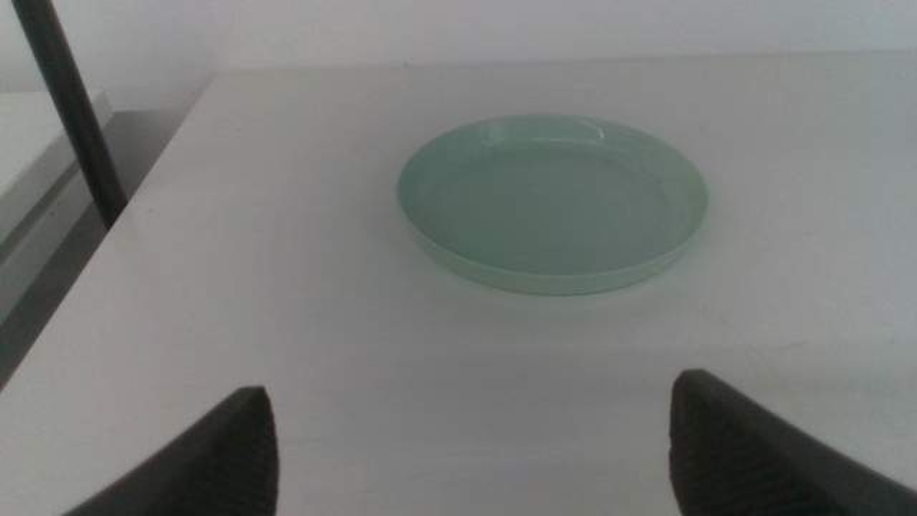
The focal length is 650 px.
Distance from the fingertips to the mint green bowl @ (552, 199): 31 cm.
For the fingers to line up with the dark pole @ (90, 148), the hand should shift 23 cm to the left.
The approach depth from the fingertips to the dark pole @ (90, 148) is about 30 cm.
